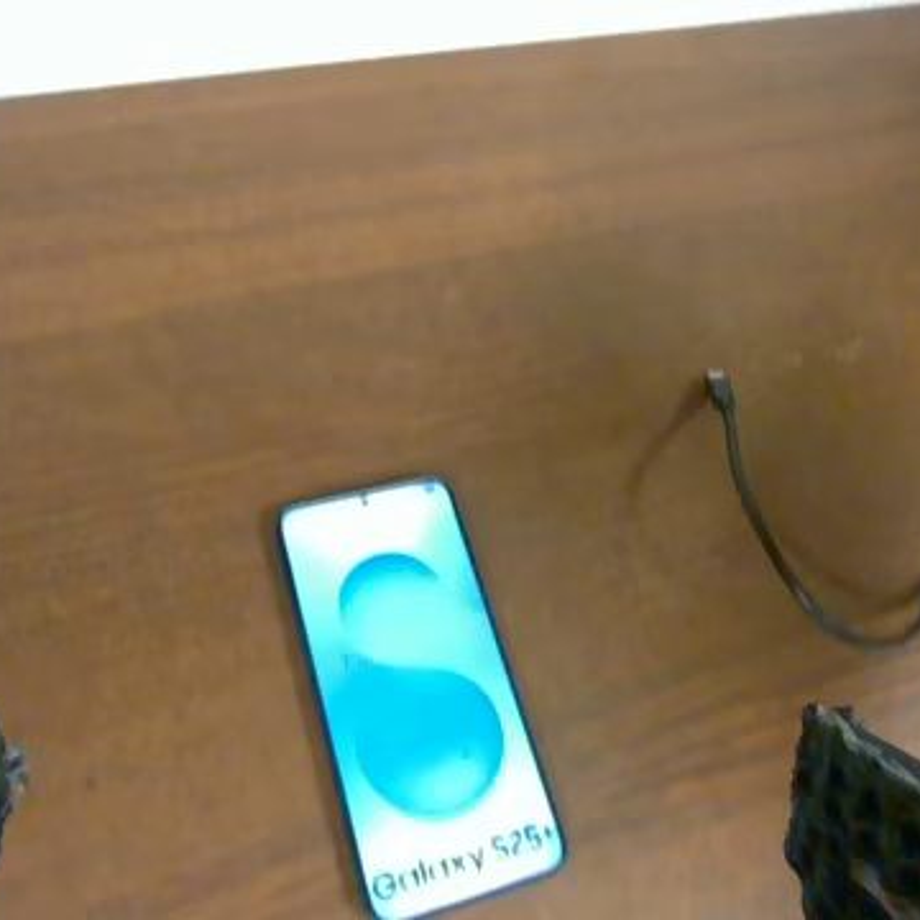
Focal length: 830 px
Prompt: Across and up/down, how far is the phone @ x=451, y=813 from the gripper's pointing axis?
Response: 1.3 cm right, 17.5 cm down

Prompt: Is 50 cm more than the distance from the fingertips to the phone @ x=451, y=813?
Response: yes

